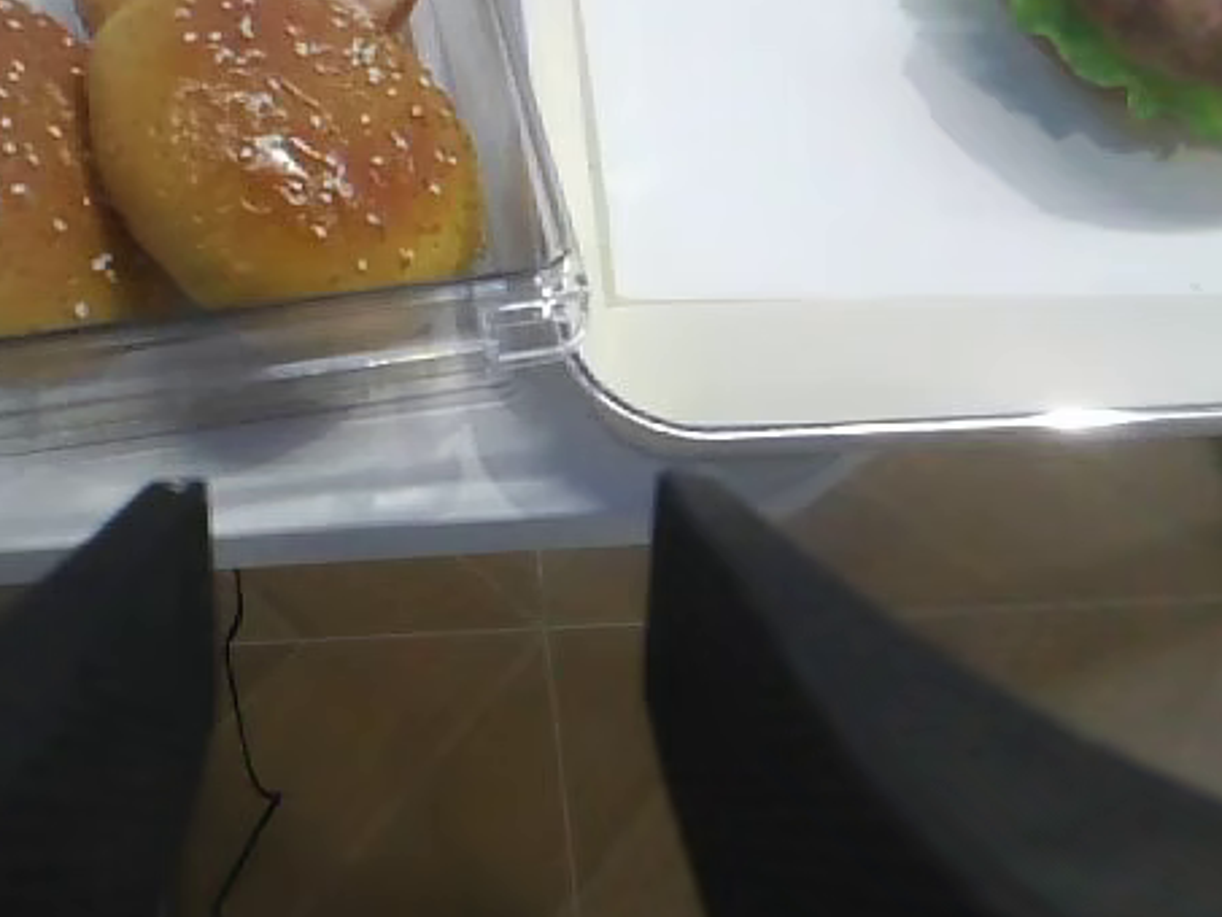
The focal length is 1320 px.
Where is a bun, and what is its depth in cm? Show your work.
Location: (133, 136)
Edge pixels: (95, 156), (454, 110)
Apparent size = √((454 − 95)² + (156 − 110)²) = 362 px
True size ≈ 7.2 cm
Distance from the camera = focal length × true size ÷ apparent size = 1320 × 7.2 ÷ 362 = 26.3 cm
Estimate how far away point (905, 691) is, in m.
0.080
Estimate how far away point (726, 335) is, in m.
0.286
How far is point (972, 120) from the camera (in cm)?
32.6
